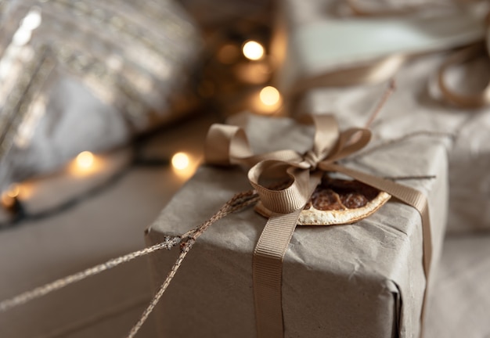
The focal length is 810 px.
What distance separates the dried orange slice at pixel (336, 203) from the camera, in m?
That's 0.372 m.
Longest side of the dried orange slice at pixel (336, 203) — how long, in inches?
2.4 in.
